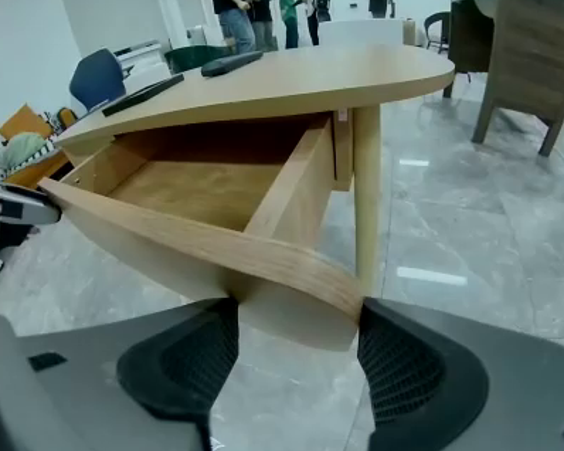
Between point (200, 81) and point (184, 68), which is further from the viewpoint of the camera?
point (184, 68)

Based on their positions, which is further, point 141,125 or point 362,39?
point 362,39

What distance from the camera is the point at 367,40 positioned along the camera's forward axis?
52.28 inches

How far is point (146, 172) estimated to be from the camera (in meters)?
0.265

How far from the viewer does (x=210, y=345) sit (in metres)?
0.078

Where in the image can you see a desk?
[532, 47]

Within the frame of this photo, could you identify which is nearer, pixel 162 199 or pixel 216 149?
pixel 162 199

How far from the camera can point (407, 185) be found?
26.46 inches

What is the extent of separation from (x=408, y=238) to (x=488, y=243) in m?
0.242

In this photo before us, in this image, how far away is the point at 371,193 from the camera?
0.254 metres

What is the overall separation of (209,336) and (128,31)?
388.1cm

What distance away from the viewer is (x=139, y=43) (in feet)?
6.993

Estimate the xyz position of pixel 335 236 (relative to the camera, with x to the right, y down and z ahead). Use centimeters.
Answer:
(15.0, 3.2, 59.9)

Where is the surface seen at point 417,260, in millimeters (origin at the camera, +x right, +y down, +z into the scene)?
(343, 97, 492)

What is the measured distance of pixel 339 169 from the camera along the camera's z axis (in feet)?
0.734

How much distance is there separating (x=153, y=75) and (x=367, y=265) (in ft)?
2.102

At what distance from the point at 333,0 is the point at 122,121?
19.460ft

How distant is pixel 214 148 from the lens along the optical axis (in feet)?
0.888
